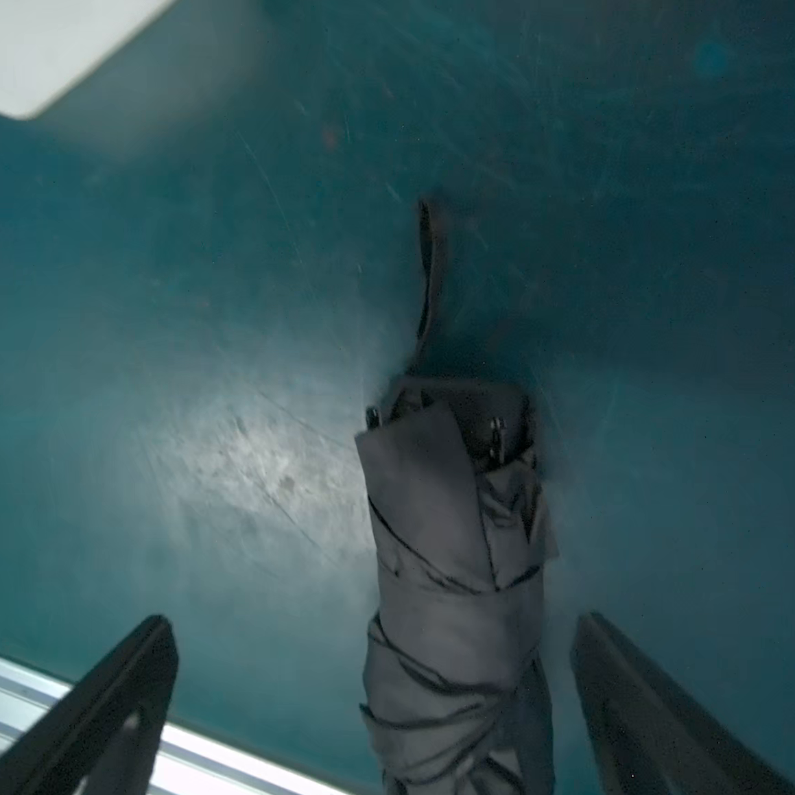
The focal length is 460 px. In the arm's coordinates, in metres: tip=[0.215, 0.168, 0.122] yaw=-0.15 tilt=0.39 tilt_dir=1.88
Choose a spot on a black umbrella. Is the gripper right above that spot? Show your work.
Black umbrella: pixel (454, 556)
Spot straight below the gripper: (413, 538)
Offset right in the picture ~ 0.014 m
Offset up in the picture ~ -0.003 m
Picture right, in the arm's axes = (cos(yaw), sin(yaw)) = (cos(-0.15), sin(-0.15)) = (0.989, -0.149)
Picture up, in the arm's axes = (-sin(yaw), cos(yaw)) = (0.149, 0.989)
Move = offset right * picture right + offset up * picture up = 0.014 * (0.989, -0.149) + (-0.003) * (0.149, 0.989) = (0.013, -0.005) m
Target = tip + move = (0.215, 0.168) + (0.013, -0.005) = (0.228, 0.163) m
Length of the move = sqrt(0.013**2 + (-0.005)**2) = 0.014 m
Lined up (within 0.02 m)? 0.014 < 0.02, so yes
